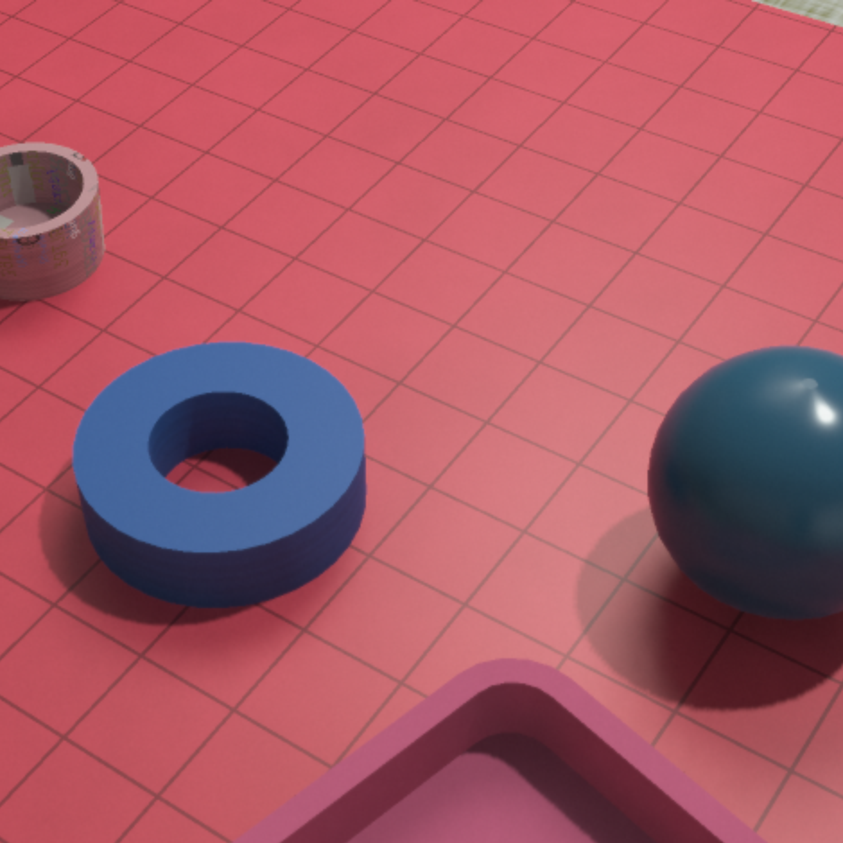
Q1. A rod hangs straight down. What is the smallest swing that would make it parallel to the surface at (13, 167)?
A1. 3°.

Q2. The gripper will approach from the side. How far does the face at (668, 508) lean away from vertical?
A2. 6°.

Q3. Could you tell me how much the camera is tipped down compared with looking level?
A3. 45°.

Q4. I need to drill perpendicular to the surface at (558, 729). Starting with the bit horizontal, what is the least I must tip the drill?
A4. 0°.

